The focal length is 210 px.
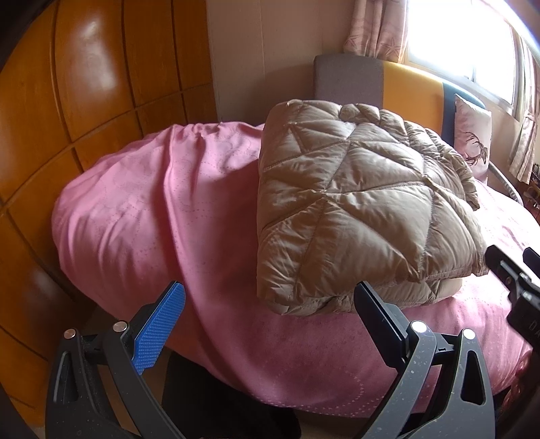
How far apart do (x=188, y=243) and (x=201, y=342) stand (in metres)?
0.130

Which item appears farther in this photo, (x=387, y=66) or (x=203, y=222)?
(x=387, y=66)

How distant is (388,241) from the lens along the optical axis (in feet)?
0.446

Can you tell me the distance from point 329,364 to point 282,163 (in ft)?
0.732

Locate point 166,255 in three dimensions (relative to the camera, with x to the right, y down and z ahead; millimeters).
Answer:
(-138, 40, 254)

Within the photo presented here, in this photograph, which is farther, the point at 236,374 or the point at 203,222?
the point at 203,222

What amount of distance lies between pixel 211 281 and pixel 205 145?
0.381m

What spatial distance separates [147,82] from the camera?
75.0cm

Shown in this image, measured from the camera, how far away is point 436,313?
171mm

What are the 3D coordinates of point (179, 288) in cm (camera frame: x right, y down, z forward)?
(-4.9, 3.4, 10.2)

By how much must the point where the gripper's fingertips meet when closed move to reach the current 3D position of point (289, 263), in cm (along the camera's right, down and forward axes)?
(1.5, -0.6, 2.7)

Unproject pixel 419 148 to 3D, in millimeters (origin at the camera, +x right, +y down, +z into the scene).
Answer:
(177, -90, 186)

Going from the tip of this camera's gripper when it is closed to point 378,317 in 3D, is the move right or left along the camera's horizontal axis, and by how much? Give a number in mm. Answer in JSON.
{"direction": "right", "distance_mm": 49}

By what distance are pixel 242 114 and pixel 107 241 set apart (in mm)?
1402

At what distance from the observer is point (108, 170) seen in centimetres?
44.5

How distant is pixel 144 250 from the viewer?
0.263m

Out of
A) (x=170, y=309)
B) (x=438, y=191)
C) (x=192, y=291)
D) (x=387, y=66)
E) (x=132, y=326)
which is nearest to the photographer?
(x=132, y=326)

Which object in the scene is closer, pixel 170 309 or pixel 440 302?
pixel 170 309

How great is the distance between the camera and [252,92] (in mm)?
1247

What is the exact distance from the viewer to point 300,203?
18.5cm

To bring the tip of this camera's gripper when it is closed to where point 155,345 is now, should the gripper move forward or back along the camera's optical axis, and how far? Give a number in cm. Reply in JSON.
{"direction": "back", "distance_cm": 6.0}

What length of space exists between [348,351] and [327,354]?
2.1 cm

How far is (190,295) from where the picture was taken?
210 mm

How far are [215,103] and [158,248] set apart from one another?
148.9 cm

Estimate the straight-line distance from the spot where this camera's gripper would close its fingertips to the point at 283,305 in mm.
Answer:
37

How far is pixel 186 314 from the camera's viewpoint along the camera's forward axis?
0.203 m

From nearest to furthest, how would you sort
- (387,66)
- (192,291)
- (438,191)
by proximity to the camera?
(438,191), (192,291), (387,66)
